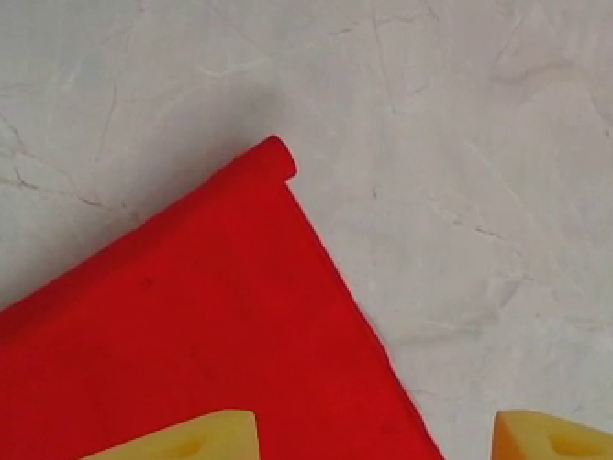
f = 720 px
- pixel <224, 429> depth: 86 millimetres
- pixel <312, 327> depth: 199 millimetres
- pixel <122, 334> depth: 173 millimetres
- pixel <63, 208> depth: 168 millimetres
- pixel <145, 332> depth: 176 millimetres
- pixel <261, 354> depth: 192 millimetres
